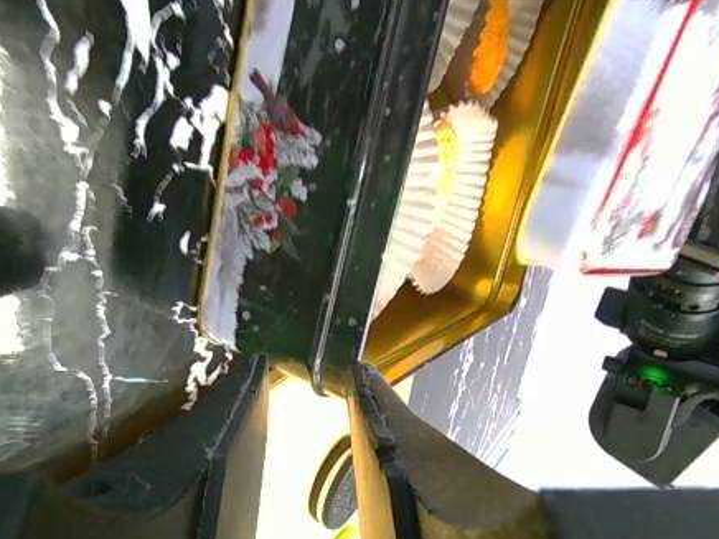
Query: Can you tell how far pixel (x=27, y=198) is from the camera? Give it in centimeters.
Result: 12.9 cm.
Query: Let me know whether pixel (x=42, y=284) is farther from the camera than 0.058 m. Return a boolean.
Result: True
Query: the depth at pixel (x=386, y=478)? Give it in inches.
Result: 3.2 in.
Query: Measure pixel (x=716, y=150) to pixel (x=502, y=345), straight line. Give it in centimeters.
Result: 37.3 cm.
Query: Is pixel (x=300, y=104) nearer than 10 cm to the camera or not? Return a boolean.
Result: False
